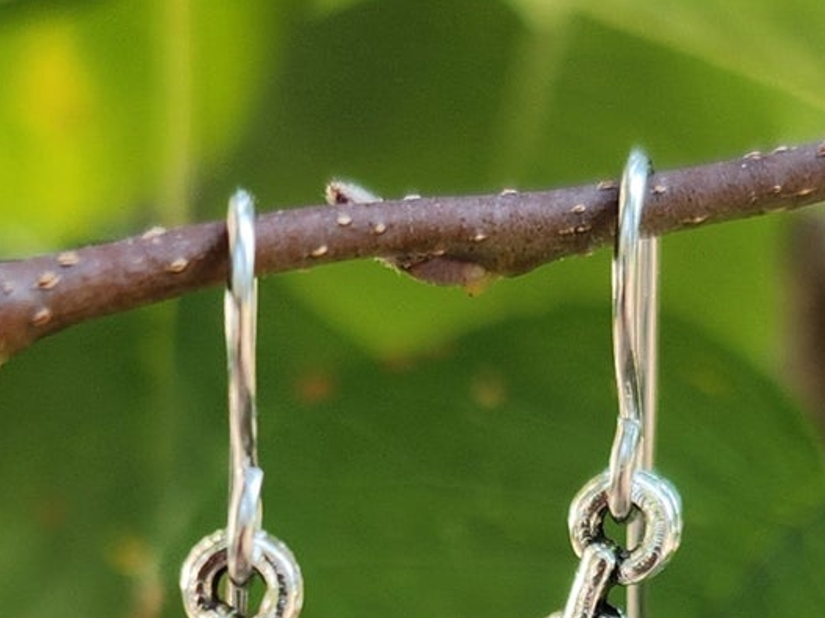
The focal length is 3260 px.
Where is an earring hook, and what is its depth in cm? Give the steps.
Position in the image: (241, 398)
Endpoints: (241, 190), (241, 610)
Apparent span = 610 − 190 = 420 px
Actual span ≈ 1.6 cm
Depth = focal length × actual span / apparent span = 3260 × 1.6 / 420 = 12.4 cm
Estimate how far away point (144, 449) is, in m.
0.173
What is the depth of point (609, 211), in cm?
11.2
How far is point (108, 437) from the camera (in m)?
0.173
